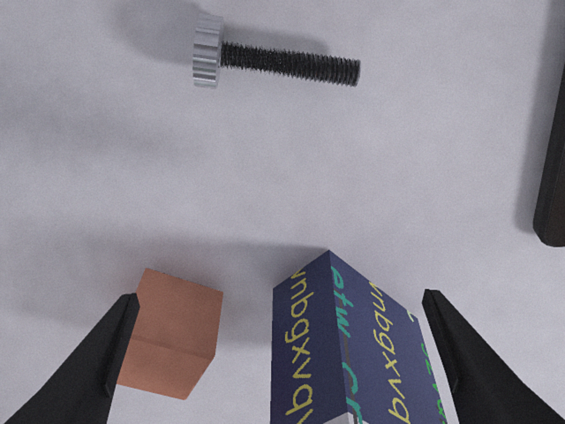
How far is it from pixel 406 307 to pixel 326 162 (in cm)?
8.8

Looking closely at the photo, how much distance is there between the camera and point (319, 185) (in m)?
0.17

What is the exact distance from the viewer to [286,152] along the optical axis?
0.518ft

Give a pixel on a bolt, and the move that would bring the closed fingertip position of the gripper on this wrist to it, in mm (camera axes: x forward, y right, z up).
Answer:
(288, 63), offset (2, 2, 64)

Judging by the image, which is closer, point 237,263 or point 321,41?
point 321,41

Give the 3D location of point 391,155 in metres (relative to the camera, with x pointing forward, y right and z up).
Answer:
(0.159, 0.038, 0.020)

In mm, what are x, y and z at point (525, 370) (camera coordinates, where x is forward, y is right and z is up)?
(240, 127, -83)

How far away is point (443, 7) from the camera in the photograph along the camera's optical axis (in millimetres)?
129

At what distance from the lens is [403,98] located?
14.6cm

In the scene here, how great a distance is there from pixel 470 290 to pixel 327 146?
0.325 feet

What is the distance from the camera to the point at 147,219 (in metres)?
0.18

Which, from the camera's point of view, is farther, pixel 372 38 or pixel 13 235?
pixel 13 235

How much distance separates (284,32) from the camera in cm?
13.3

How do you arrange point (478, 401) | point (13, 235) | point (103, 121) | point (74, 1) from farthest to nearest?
point (13, 235) → point (103, 121) → point (74, 1) → point (478, 401)

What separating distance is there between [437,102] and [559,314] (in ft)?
0.43

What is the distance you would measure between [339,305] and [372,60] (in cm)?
8.4

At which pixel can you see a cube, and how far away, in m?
[171, 336], 0.173 m

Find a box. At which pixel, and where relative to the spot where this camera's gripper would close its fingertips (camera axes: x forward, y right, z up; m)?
(347,352), offset (0.027, 0.022, -0.023)

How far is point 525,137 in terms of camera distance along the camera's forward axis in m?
0.15

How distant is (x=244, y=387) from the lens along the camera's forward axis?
9.86 inches
